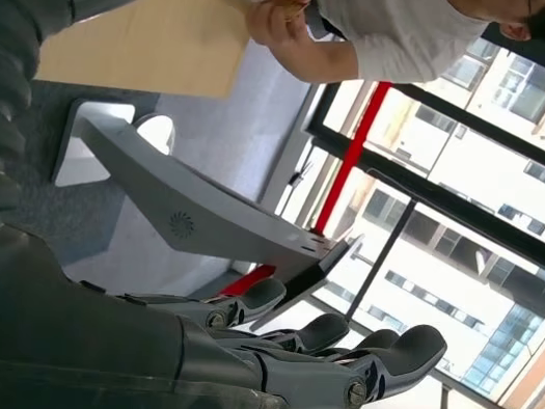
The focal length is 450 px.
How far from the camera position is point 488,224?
3.433 meters

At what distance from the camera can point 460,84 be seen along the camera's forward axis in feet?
11.541

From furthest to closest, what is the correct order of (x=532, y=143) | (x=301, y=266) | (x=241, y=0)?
(x=532, y=143) → (x=301, y=266) → (x=241, y=0)

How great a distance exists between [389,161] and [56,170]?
276.4 centimetres

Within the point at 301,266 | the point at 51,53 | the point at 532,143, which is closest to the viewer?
the point at 51,53

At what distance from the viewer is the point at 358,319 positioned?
4243 millimetres

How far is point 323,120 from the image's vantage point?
3.938 meters

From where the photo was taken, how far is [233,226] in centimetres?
147.3

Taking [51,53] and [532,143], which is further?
[532,143]

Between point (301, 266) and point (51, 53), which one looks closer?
point (51, 53)

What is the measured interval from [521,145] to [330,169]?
1.633 m

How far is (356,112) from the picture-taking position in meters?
4.001

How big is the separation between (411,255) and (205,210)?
112.76 inches

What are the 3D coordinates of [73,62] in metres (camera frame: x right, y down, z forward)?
(-0.221, -0.158, 0.536)

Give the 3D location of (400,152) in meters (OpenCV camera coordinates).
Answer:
(1.108, -0.451, 3.794)

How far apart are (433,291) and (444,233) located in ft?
1.783

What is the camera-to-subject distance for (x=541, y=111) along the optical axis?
3.253 meters

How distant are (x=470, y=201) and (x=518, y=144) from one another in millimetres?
573

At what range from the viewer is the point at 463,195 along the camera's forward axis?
3570 millimetres

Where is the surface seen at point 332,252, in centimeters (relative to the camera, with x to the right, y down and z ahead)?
(20.3, 16.1, 146.7)

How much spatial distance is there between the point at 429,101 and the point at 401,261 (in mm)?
1420

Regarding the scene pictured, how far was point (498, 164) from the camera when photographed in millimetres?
3416
